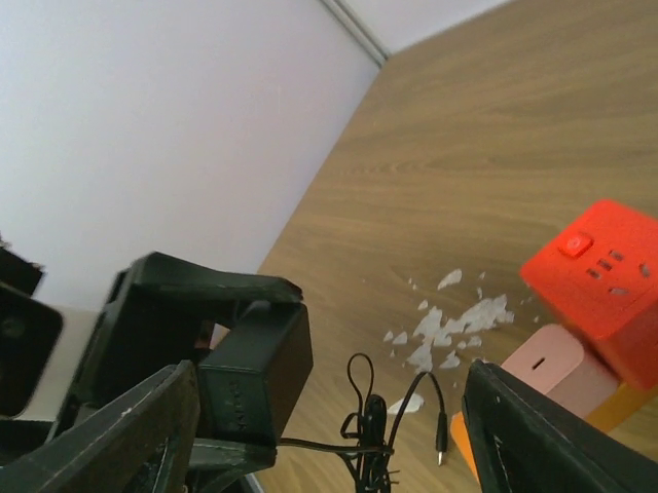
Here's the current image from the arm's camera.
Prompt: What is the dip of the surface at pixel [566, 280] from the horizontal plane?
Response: 2°.

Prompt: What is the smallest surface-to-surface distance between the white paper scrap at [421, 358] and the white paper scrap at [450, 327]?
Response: 19 millimeters.

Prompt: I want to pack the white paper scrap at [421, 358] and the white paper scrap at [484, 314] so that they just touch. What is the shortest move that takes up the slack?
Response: 36 millimeters.

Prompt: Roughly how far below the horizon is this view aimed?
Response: 28°.

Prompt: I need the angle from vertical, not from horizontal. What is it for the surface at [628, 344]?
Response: 1°.

